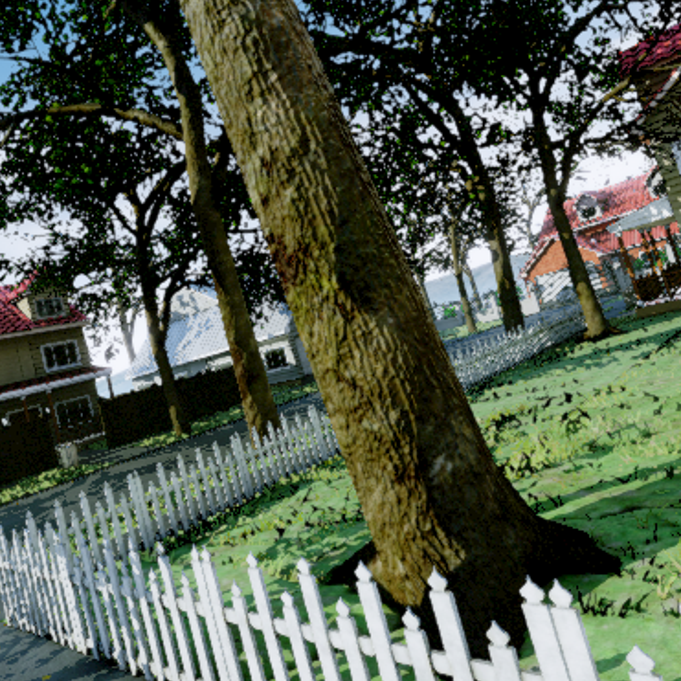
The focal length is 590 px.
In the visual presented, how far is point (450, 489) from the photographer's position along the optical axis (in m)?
4.56

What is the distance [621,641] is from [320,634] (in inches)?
74.5

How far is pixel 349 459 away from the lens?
484cm

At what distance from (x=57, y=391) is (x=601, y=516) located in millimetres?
27850

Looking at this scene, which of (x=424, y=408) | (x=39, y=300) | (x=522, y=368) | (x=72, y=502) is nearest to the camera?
(x=424, y=408)

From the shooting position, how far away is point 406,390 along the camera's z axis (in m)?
4.58

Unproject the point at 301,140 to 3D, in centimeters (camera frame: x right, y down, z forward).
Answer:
(-34, -162, 464)

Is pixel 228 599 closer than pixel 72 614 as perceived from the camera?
No

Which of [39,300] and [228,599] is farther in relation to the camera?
[39,300]

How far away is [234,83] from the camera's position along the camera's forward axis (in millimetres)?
4709

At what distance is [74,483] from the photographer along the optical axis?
699 inches

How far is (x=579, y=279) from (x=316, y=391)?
43.9 feet

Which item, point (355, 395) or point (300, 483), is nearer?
point (355, 395)

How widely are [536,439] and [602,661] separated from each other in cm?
530

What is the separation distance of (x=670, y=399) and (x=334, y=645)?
792 centimetres

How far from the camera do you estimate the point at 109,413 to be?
2494cm

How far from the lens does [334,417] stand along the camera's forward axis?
4840mm

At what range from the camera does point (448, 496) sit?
456 centimetres

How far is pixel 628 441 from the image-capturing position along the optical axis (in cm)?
738

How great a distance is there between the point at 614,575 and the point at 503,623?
3.43 ft

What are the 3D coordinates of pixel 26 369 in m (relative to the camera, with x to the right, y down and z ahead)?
(-15.54, 1.45, 27.05)

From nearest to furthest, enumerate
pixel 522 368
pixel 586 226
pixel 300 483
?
pixel 300 483 < pixel 522 368 < pixel 586 226

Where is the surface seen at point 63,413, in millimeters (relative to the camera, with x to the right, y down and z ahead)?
(-14107, 3697, 28174)
